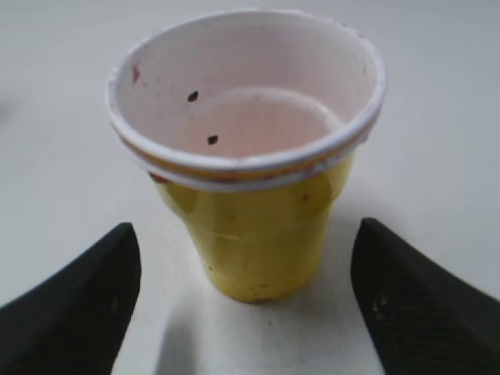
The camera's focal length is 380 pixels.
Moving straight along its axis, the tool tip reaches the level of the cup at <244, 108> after 1.4 in.
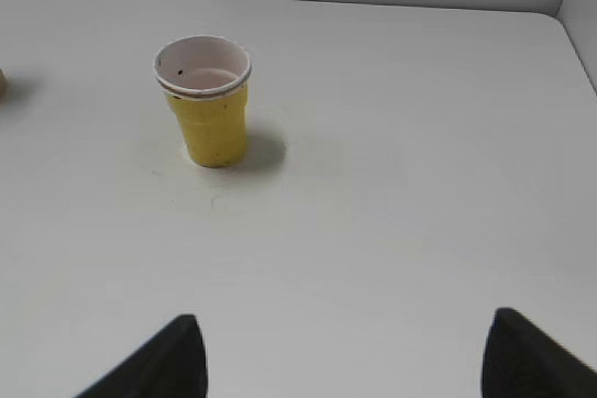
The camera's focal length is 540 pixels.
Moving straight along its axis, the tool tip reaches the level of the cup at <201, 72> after 13.9 in.
